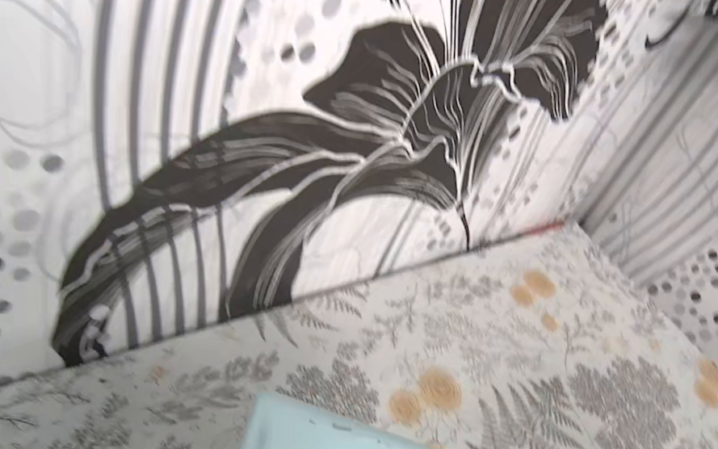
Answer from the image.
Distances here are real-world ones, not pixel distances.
pixel (714,245) ↔ pixel (676,290) distance = 3.0 in.
foreground pick, pixel (676,290) vs pixel (306,294) = Pixel (306,294).
range to pixel (191,434) = 15.5 in.
direct distance pixel (582,176)–pixel (306,294) = 16.6 in.
